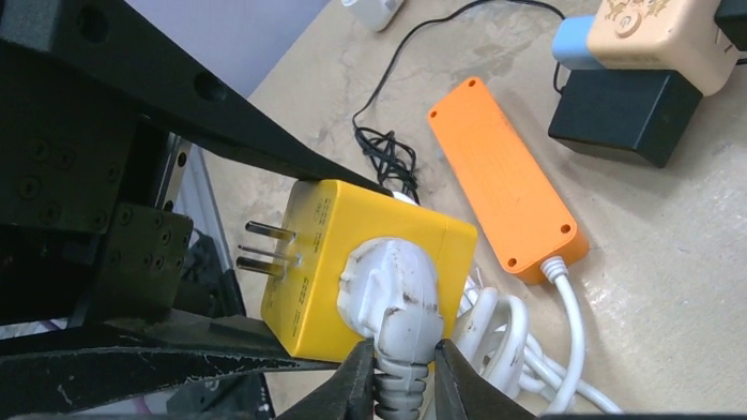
Does the orange power strip near (531, 229) surpass 0.031m in width? Answer yes or no. -> Yes.
How far does the orange power strip near (531, 229) lie from the point of view of this shot in m? -> About 0.28m.
